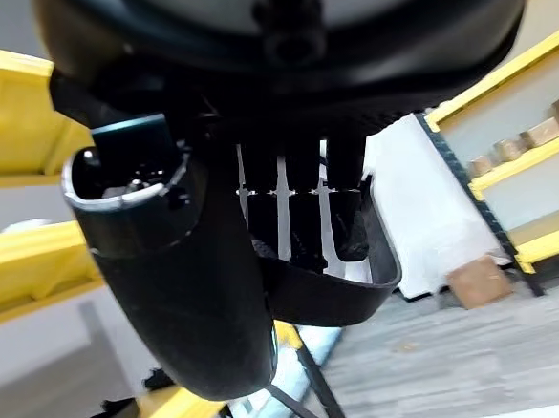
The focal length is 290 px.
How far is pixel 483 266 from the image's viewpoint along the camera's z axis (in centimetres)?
134.2

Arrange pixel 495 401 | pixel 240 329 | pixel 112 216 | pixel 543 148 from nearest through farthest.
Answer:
pixel 112 216
pixel 240 329
pixel 495 401
pixel 543 148

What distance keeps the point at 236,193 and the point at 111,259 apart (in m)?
0.032

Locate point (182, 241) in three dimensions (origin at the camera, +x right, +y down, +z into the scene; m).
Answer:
(-0.021, 0.007, 0.061)

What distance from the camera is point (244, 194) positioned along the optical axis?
0.402 ft

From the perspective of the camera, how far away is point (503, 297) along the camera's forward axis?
1.319m

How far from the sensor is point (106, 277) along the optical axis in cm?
6.6

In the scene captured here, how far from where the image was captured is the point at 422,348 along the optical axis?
4.355 feet

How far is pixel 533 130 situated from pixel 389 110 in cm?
155.8

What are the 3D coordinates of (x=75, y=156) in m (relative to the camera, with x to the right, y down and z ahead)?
(-0.043, -0.011, 0.059)

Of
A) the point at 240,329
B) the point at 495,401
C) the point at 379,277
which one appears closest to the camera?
the point at 240,329

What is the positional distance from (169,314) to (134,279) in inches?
0.51

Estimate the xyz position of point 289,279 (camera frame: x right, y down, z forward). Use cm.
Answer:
(0.3, 2.1, 8.7)

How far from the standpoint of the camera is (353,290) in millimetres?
97

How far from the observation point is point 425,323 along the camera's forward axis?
1498 mm

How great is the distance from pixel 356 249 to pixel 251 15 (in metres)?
0.097

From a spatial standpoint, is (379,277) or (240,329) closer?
(240,329)

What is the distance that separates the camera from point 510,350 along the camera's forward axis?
1021 mm

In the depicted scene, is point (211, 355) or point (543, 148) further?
point (543, 148)

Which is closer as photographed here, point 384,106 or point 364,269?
point 384,106

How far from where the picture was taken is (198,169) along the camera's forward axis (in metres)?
0.060

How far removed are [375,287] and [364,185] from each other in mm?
52

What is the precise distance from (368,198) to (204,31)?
100 millimetres
